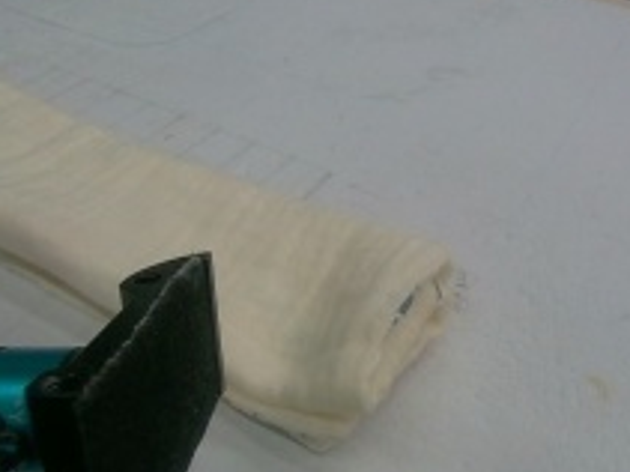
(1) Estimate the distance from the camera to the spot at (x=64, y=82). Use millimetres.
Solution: About 324 mm.
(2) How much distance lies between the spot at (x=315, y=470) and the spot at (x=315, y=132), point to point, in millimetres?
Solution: About 162 mm.
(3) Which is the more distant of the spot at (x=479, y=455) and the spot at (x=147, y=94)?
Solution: The spot at (x=147, y=94).
